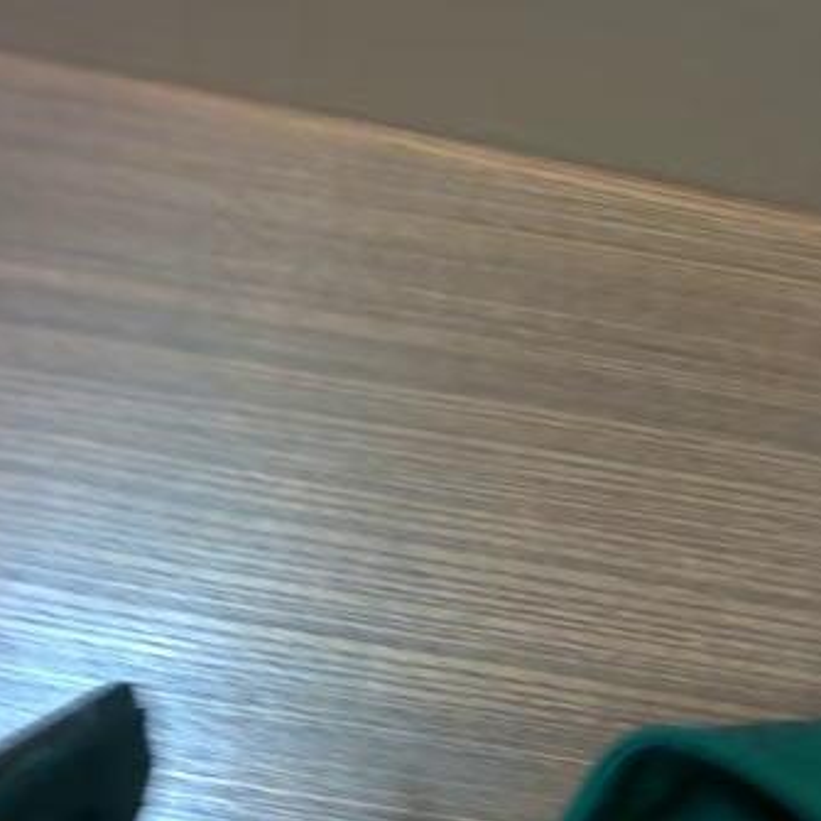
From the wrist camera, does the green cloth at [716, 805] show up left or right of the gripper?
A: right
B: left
A

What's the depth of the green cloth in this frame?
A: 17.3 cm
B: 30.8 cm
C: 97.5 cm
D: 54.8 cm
A

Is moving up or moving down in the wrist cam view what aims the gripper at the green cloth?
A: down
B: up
A

